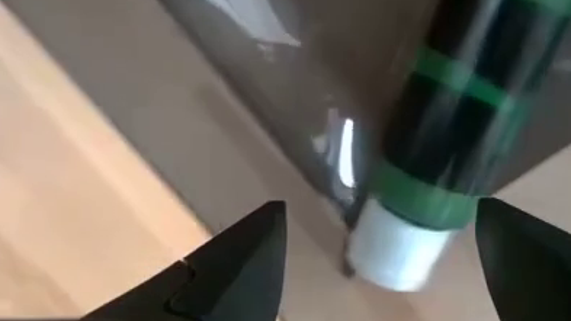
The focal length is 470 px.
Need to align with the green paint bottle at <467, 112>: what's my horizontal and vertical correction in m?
right: 0.022 m, then up: 0.017 m

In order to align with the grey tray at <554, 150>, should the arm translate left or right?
right

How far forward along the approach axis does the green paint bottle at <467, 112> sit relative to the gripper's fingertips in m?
0.025 m

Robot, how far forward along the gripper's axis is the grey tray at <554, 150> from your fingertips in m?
0.050 m

